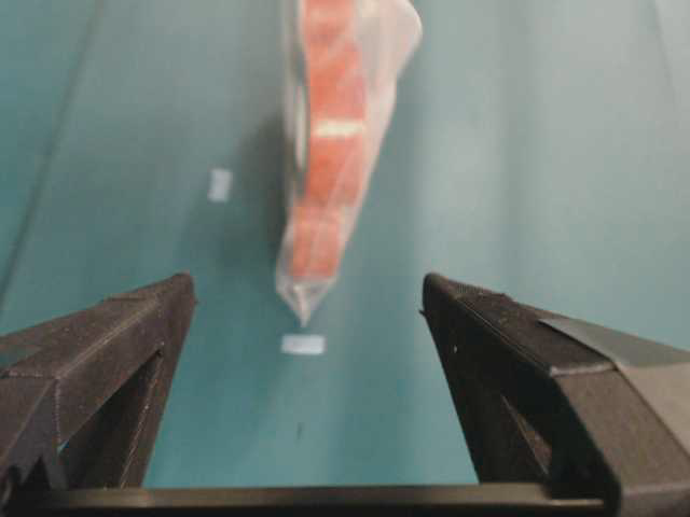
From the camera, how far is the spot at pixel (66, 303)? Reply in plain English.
The distance from the camera to the spot at pixel (66, 303) is 27.5 cm.
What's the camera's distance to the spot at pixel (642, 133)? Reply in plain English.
From the lens, the spot at pixel (642, 133) is about 34.6 cm away.
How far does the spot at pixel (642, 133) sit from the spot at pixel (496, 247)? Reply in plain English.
A string stretched from the spot at pixel (496, 247) to the spot at pixel (642, 133) would measure 11.1 cm.
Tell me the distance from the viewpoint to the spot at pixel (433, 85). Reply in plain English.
As far as I can tell, the spot at pixel (433, 85) is 35.3 cm from the camera.
